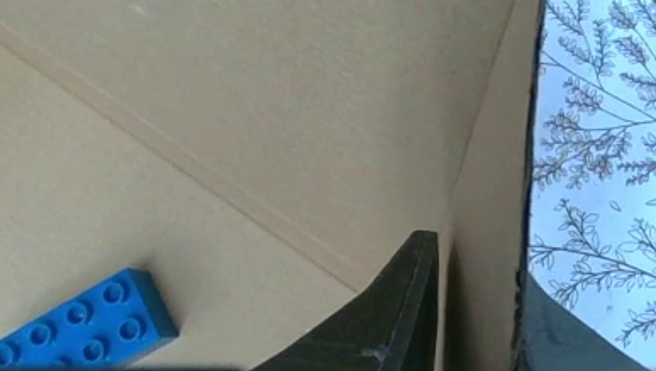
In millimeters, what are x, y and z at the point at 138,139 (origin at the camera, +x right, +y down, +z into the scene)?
(-81, -20, 341)

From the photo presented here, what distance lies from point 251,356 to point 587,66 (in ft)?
0.622

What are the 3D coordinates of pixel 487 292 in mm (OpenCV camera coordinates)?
(24, 16, 109)

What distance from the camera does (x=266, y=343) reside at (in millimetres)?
315

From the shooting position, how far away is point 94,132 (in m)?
0.350

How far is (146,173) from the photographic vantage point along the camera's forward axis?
34.1 centimetres

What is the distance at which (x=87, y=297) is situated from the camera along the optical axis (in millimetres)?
318

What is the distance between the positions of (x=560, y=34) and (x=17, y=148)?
0.249 metres

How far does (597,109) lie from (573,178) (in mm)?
33

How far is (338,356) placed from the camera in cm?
8.5

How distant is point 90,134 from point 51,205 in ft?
0.115

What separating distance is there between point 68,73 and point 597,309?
238mm

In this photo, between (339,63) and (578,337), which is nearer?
(578,337)

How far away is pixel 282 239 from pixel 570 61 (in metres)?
0.147

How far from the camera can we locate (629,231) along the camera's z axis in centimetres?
29.3

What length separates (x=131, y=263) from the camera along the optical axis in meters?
0.334

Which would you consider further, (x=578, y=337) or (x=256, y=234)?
(x=256, y=234)

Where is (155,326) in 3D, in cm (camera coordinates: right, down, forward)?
(-6.7, 5.6, 31.2)

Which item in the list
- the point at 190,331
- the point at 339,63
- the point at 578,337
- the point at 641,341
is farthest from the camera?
the point at 190,331

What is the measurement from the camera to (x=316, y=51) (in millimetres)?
151

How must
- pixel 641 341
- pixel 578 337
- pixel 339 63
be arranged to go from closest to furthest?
pixel 578 337 → pixel 339 63 → pixel 641 341

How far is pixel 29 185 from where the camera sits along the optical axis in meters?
0.351
